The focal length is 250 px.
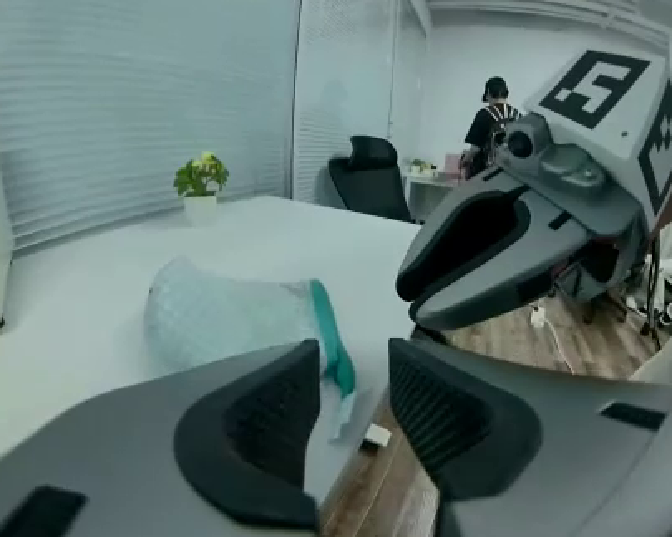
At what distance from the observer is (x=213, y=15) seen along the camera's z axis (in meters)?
0.410

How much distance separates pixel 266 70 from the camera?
62.8 cm

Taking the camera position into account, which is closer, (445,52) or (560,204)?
(560,204)

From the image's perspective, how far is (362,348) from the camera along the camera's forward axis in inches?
9.64

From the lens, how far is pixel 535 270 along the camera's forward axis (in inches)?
3.65

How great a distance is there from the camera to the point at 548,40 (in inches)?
59.91

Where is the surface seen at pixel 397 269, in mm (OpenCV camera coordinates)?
(98, 3, 394)

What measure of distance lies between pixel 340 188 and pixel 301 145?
27.3 centimetres

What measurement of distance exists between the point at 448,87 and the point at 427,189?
127.2 cm

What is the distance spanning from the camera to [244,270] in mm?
359

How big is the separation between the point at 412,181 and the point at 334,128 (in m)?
1.491

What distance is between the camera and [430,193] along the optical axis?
9.077ft

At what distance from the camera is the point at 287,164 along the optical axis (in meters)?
0.873

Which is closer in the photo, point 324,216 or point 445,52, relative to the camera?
point 324,216

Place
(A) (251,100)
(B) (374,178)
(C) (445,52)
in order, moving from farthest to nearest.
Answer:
(C) (445,52) > (B) (374,178) > (A) (251,100)

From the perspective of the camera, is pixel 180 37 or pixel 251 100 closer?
pixel 180 37

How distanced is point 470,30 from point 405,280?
11.669 feet

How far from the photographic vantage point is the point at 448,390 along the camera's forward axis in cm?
6.9

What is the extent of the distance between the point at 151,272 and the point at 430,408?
0.389 meters

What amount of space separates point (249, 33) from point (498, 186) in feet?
2.712

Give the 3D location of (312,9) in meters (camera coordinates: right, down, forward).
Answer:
(-0.111, -0.985, 0.645)

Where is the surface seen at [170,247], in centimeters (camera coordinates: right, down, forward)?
(-29.0, -2.7, 39.8)

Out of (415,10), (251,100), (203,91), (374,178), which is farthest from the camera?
(415,10)
